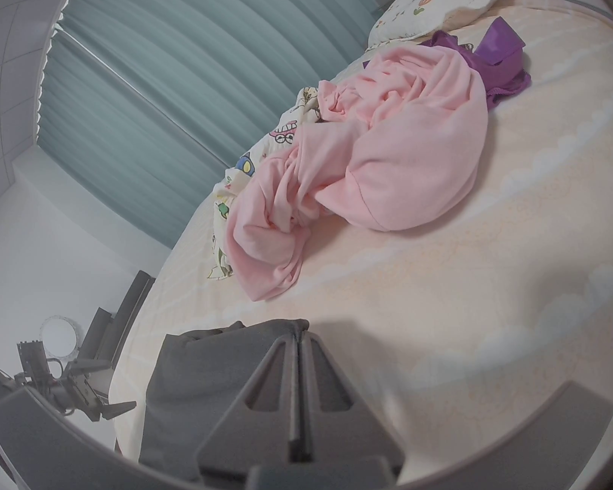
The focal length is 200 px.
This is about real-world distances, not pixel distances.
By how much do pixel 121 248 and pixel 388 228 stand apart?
2.820 metres

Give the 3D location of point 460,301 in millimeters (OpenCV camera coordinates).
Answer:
(75, 28, 80)

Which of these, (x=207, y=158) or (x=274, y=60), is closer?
(x=274, y=60)

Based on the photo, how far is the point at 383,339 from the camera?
97 mm

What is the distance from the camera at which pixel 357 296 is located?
0.123 meters

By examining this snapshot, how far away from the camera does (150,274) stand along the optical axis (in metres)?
1.995

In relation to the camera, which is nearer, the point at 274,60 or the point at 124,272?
the point at 274,60

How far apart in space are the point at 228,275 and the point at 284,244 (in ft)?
0.484

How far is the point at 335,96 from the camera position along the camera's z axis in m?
0.228

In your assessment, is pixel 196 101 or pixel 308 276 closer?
pixel 308 276

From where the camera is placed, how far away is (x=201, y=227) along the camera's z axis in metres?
0.681

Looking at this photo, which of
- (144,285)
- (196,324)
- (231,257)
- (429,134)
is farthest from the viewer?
(144,285)

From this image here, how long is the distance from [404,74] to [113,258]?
2.826 metres

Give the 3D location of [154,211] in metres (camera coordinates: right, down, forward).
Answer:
(-1.752, -0.374, 1.861)

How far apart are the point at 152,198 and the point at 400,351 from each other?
244.5 centimetres

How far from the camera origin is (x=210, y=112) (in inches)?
45.96

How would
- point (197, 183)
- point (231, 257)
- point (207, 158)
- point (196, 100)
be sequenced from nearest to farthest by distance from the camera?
1. point (231, 257)
2. point (196, 100)
3. point (207, 158)
4. point (197, 183)

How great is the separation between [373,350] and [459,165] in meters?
0.108

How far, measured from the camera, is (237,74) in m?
0.991

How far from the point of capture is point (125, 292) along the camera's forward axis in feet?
5.602

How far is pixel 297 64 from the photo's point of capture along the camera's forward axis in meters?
0.967

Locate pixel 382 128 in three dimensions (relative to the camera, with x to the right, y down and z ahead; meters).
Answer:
(0.043, -0.064, 0.094)

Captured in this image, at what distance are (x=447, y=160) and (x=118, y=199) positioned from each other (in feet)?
9.409
